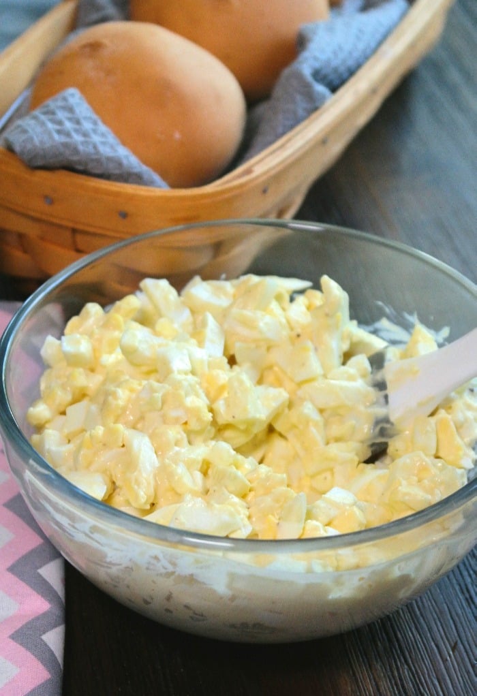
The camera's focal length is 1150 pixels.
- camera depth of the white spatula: 457 mm
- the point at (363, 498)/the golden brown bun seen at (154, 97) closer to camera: the point at (363, 498)
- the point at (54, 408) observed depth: 462 mm
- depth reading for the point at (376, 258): 503 mm
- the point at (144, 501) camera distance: 419 mm
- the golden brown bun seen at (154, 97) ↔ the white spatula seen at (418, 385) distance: 210 mm
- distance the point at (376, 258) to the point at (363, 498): 119 mm
